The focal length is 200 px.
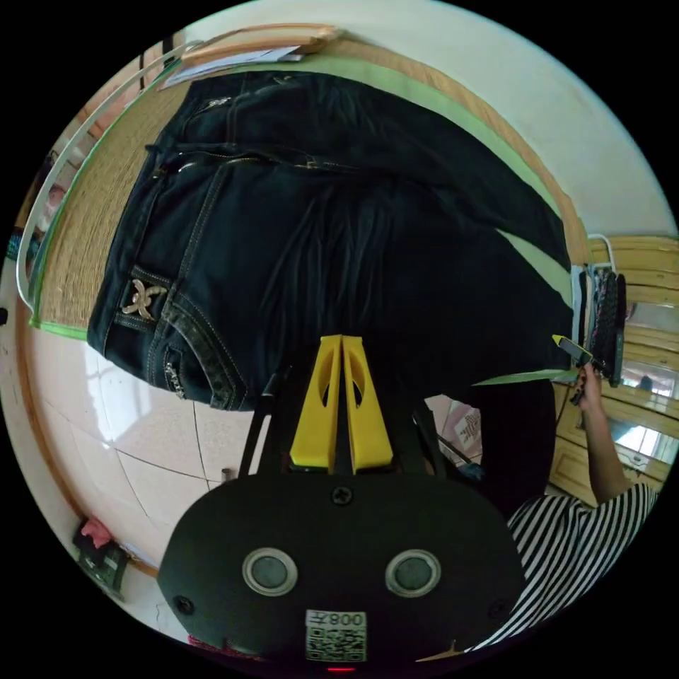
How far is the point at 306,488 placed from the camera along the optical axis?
0.048m

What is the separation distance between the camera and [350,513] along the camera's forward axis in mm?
42

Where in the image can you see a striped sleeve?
(580, 537)

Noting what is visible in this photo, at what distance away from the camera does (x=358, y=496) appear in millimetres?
46

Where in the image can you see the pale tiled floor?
[134,438]

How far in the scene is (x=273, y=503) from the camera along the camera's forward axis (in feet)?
0.142

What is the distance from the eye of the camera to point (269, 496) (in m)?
0.045

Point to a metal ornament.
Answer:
[141, 298]

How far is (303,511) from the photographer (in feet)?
0.138

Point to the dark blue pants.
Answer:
(339, 233)

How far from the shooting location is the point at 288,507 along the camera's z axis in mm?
43

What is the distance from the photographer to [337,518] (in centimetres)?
4.1
